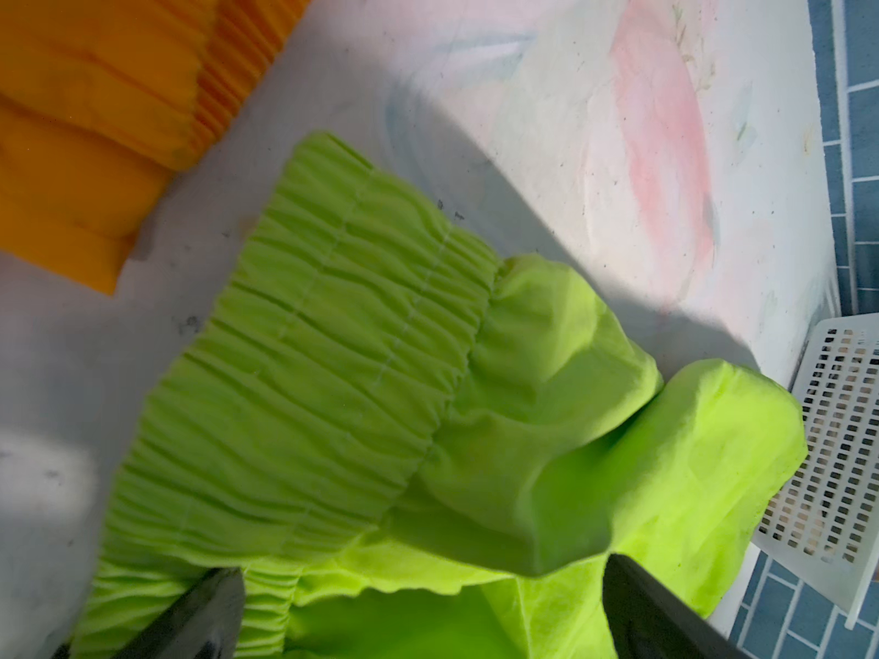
To be level with the orange shorts at (51, 114), the gripper must still advance 11 mm.
In the plane normal to the approach direction, the tool must move to align with the orange shorts at (51, 114) by 61 mm left and 94 mm up.
